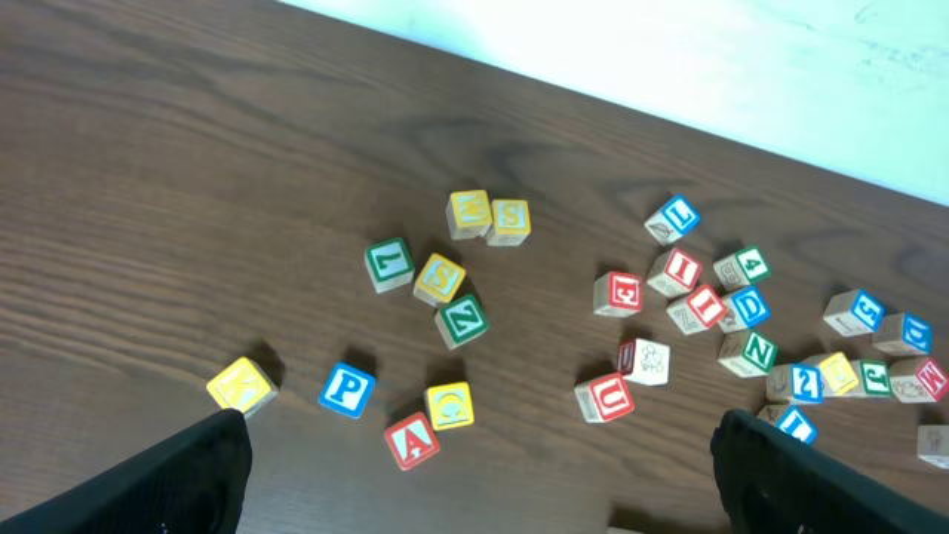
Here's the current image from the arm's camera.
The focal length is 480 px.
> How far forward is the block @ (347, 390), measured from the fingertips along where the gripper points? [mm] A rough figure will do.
~189 millimeters
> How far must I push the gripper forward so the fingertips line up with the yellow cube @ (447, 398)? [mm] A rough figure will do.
~196 millimeters
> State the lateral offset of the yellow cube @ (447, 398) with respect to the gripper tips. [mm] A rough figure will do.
22 millimeters left
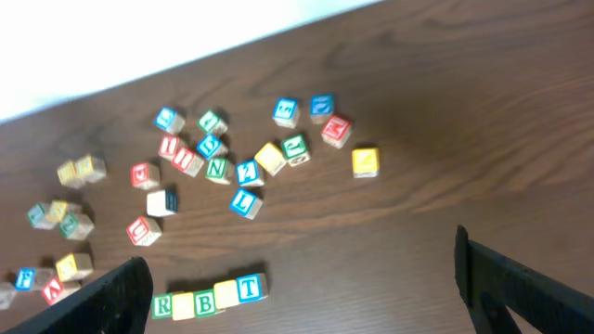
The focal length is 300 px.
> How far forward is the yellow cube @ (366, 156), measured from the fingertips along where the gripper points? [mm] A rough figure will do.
~292 millimeters
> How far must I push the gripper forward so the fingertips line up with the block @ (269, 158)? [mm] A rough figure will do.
~317 millimeters
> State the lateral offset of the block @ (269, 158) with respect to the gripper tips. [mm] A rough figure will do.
37 millimeters left
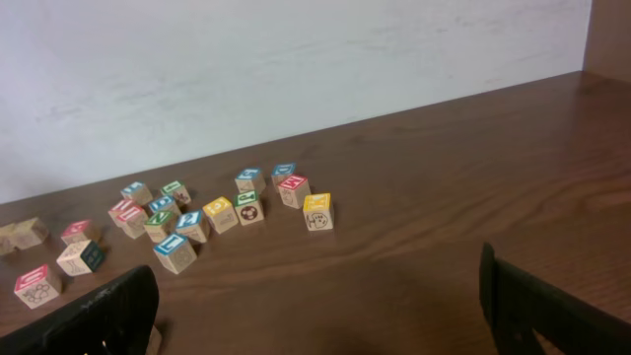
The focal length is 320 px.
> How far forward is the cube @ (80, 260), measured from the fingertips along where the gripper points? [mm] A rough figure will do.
~227 millimeters
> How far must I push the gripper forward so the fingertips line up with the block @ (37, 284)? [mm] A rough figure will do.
~195 millimeters
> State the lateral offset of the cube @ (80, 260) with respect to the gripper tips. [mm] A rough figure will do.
278 millimeters left
